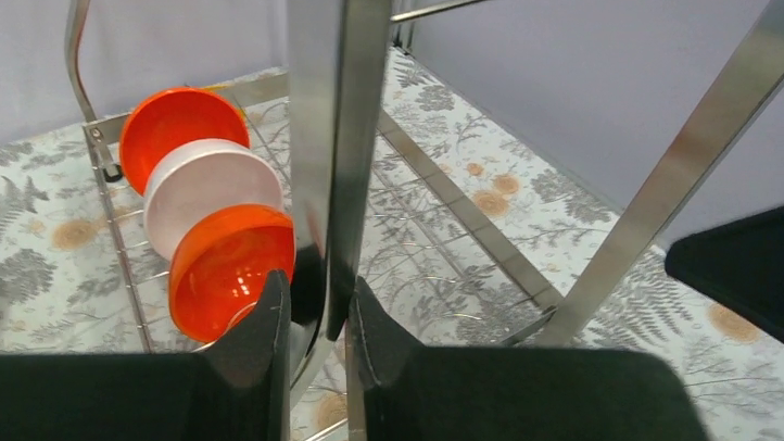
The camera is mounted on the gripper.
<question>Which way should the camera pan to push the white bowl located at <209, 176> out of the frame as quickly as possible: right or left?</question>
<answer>right</answer>
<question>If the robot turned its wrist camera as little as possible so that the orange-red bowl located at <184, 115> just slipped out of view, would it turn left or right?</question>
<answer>right</answer>
